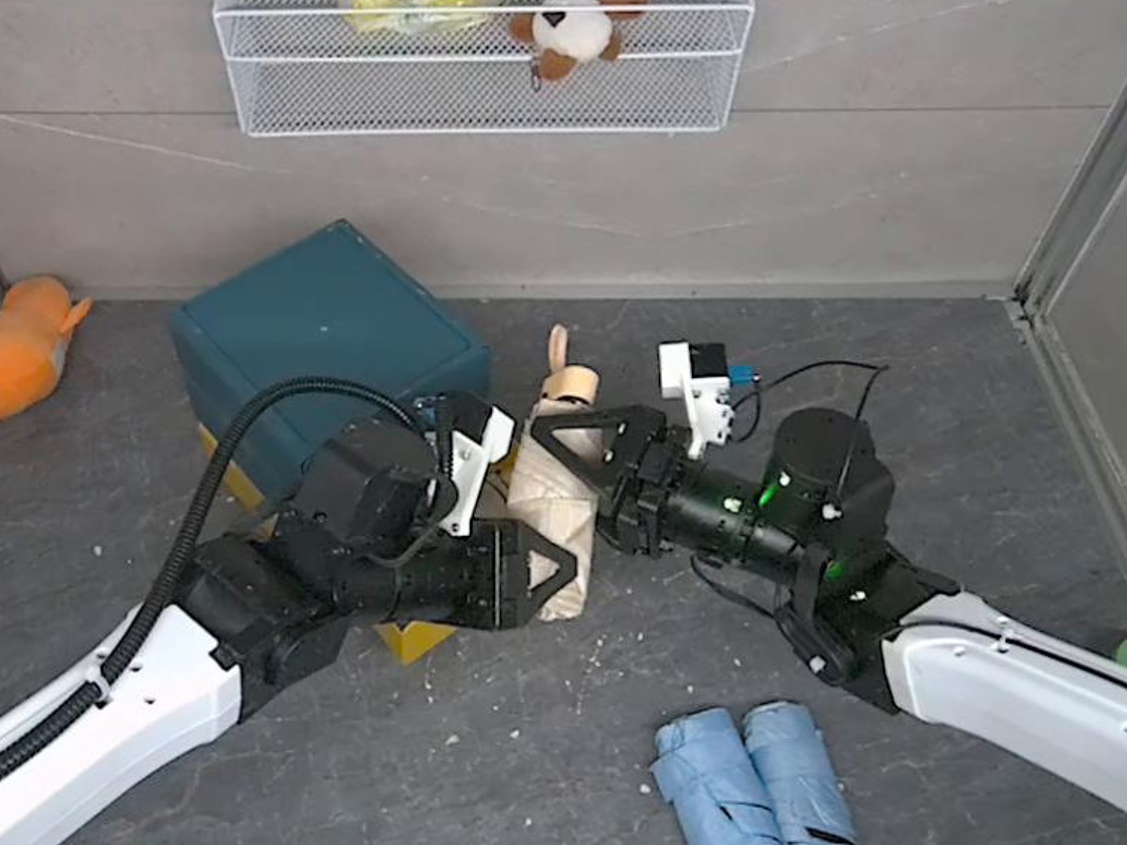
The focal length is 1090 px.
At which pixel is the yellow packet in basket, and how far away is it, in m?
(411, 2), 0.853 m
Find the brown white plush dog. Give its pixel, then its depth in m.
(566, 29), 0.868 m
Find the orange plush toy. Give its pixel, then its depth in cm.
(2, 366), 107.6 cm
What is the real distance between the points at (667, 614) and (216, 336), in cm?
46.6
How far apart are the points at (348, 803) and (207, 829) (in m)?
0.11
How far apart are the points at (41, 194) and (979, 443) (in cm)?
100.7
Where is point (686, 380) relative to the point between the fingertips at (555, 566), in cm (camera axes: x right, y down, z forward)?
9.0, -12.8, 0.2
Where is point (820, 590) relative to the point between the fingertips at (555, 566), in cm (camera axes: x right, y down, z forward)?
15.0, -0.1, -9.6
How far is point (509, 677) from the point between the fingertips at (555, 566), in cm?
23.2
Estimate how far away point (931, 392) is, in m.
1.15
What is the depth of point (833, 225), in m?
1.20
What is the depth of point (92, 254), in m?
1.23
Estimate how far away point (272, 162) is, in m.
1.13
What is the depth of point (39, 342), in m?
1.10
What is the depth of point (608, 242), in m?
1.22
